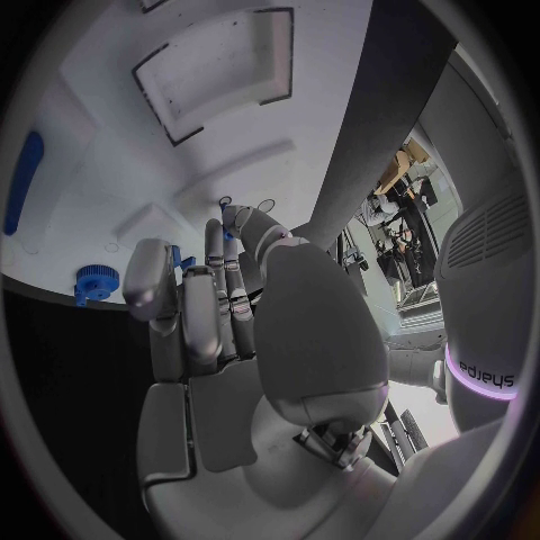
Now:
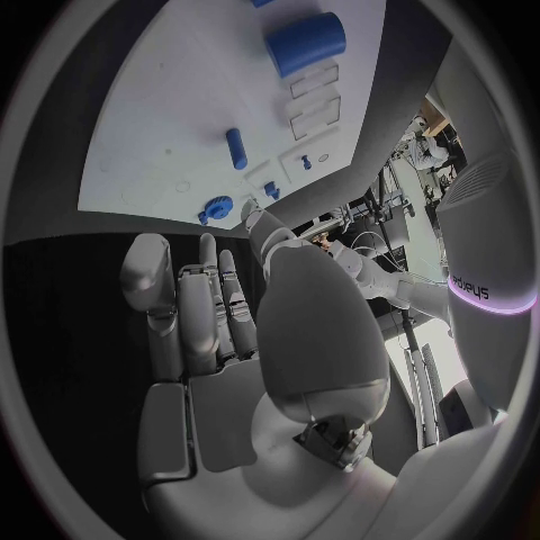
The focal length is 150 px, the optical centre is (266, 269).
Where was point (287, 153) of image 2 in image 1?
[186, 191]
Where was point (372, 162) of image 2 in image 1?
[338, 219]
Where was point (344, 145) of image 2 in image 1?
[304, 186]
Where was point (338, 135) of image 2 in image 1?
[292, 160]
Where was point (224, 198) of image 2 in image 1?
[99, 270]
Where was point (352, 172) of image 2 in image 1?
[312, 232]
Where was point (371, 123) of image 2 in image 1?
[348, 150]
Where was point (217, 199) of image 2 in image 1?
[89, 270]
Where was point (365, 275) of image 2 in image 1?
hidden
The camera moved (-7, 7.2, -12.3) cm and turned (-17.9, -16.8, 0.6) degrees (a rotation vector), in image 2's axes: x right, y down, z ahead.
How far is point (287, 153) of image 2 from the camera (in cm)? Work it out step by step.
Match in image 1: (186, 191)
Lens distortion: too large to triangulate
Estimated depth ~ 22.3 cm
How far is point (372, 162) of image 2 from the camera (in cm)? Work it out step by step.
Match in image 1: (338, 219)
Lens distortion: too large to triangulate
Estimated depth ~ 34.0 cm
